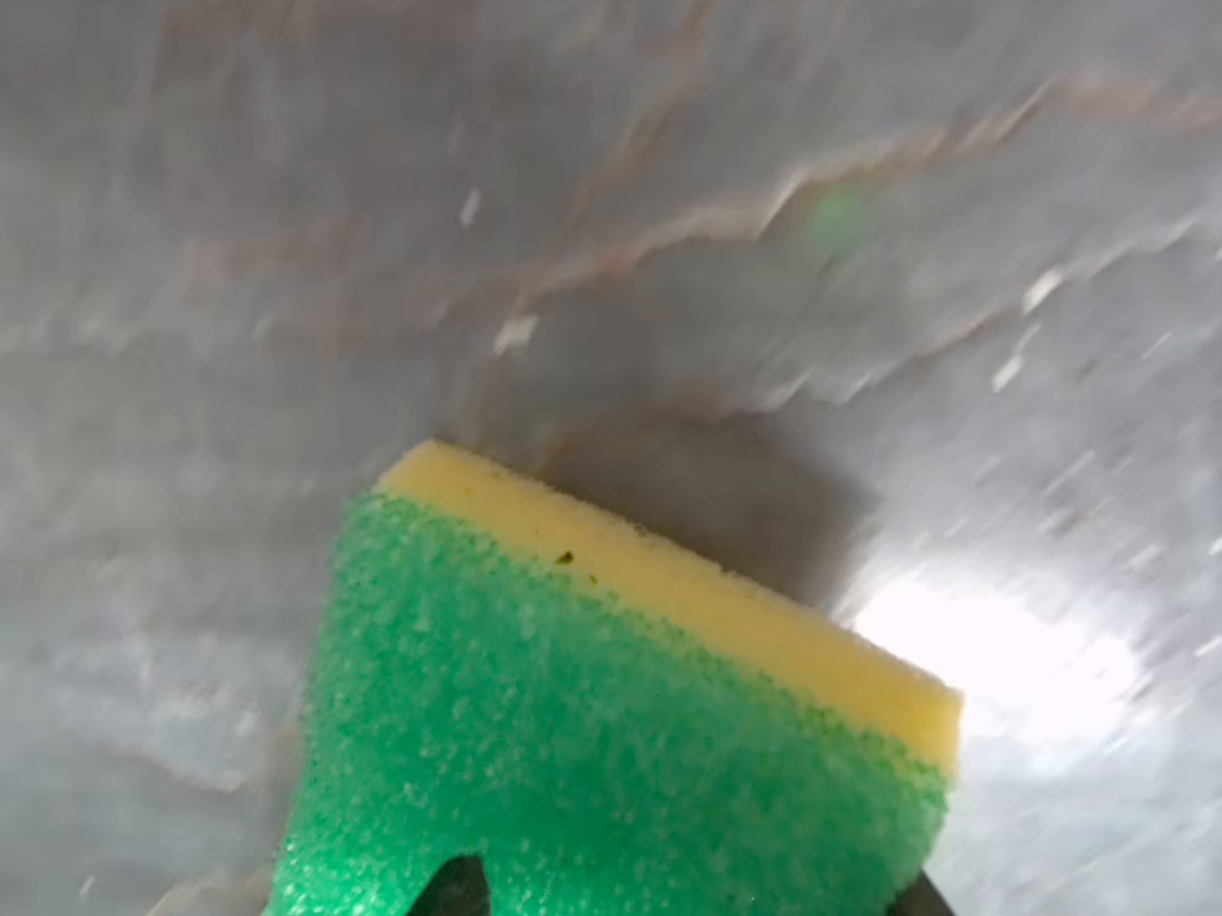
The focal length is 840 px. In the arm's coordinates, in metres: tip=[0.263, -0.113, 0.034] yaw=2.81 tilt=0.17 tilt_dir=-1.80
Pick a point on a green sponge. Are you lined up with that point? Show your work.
Green sponge: at (591, 705)
Going straight down, the gripper lands at: (667, 915)
Error right in the picture: about -0.008 m
Error up in the picture: about 0.027 m
Picture right, in the arm's axes = (cos(yaw), sin(yaw)) = (cos(2.81), sin(2.81)) = (-0.946, 0.326)
Picture up, in the arm's axes = (-sin(yaw), cos(yaw)) = (-0.326, -0.946)
Move = error right * picture right + error up * picture up = -0.008 * (-0.946, 0.326) + 0.027 * (-0.326, -0.946) = (-0.001, -0.028) m
Goal = tip + move = (0.263, -0.113) + (-0.001, -0.028) = (0.262, -0.141) m
Distance to move = sqrt((-0.001)^2 + (-0.028)^2) = 0.028 m
Lined up (within 0.02 m)? 0.028 >= 0.02, so no
